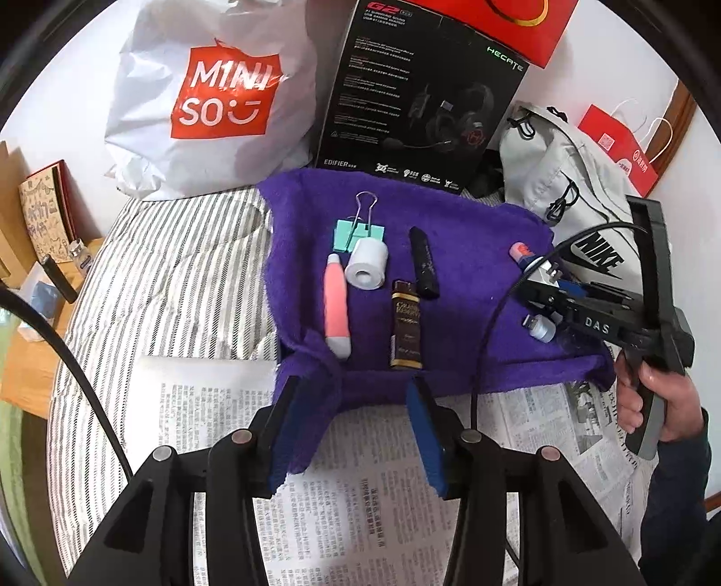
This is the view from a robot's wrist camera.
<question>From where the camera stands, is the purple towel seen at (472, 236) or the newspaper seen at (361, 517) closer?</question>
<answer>The newspaper.</answer>
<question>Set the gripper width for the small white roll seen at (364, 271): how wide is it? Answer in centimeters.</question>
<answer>About 2.7 centimeters.</answer>
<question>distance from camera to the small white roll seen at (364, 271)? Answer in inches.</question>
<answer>About 8.2 inches.</answer>
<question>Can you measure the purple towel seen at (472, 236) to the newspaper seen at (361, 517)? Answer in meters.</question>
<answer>About 0.300 meters.</answer>
